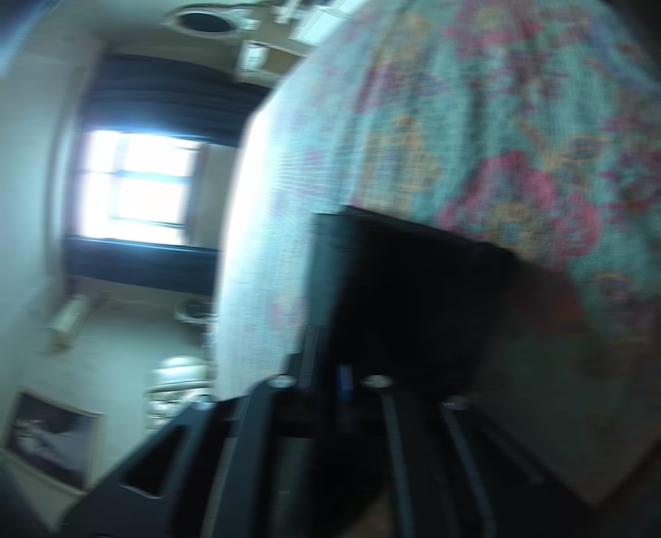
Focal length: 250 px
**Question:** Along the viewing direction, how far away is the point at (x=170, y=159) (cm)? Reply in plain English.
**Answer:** From the viewpoint of this photo, the point at (x=170, y=159) is 264 centimeters away.

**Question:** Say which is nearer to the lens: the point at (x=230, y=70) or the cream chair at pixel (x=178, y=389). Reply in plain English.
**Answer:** Between the point at (x=230, y=70) and the cream chair at pixel (x=178, y=389), the lens is nearest to the cream chair at pixel (x=178, y=389).

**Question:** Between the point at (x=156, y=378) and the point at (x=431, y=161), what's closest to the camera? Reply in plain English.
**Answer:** Of the two, the point at (x=156, y=378) and the point at (x=431, y=161), the one nearest the camera is the point at (x=431, y=161).

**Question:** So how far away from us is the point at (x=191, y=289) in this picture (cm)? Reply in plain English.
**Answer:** From the lens, the point at (x=191, y=289) is about 308 centimeters away.

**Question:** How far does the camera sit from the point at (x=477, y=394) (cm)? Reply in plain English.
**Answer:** The estimated depth of the point at (x=477, y=394) from the camera is 10 centimeters.

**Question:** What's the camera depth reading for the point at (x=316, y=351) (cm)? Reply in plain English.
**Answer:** The point at (x=316, y=351) lies at roughly 12 centimeters from the camera.

